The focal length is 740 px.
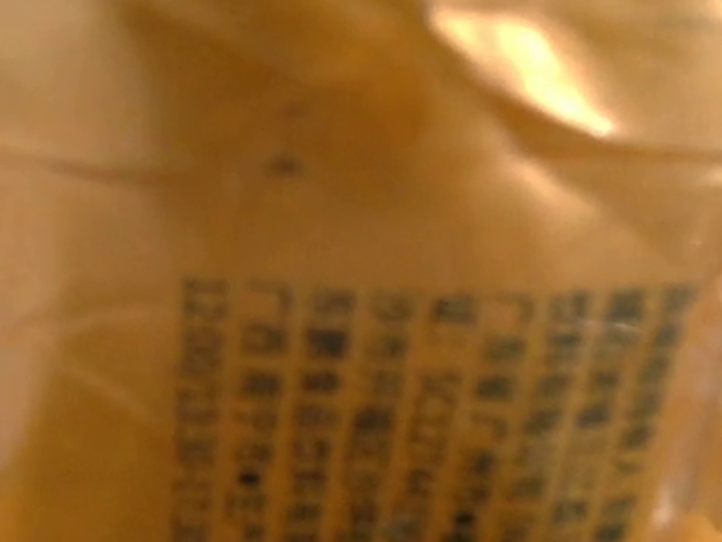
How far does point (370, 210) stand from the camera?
52 millimetres

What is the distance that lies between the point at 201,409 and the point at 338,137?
2.1 cm

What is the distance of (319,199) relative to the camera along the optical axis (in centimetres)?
5.2

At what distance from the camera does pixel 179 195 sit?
0.051 meters

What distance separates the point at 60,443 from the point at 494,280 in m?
0.033

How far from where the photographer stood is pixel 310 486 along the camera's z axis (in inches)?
2.09

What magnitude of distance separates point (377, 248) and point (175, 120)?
17mm

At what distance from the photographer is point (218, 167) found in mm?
51

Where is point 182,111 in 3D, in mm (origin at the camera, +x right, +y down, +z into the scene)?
(-13, -11, 51)

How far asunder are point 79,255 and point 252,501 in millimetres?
21

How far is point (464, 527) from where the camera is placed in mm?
56

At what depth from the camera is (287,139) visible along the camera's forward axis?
0.168ft

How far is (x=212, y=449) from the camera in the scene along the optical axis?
5.2 centimetres

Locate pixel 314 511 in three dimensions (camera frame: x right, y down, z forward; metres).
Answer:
(-0.003, 0.017, 0.053)

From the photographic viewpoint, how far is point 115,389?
0.166ft

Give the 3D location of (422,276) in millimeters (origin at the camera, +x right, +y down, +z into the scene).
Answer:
(4, 0, 53)
